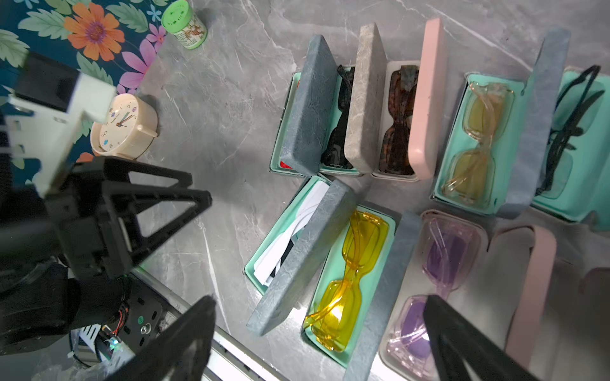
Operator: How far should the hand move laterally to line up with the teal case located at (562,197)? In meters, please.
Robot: right: 0.249 metres
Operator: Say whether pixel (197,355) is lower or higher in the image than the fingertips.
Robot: lower
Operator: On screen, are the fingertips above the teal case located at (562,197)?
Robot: no
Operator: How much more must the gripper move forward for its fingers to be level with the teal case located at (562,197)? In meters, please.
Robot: 0.124 metres
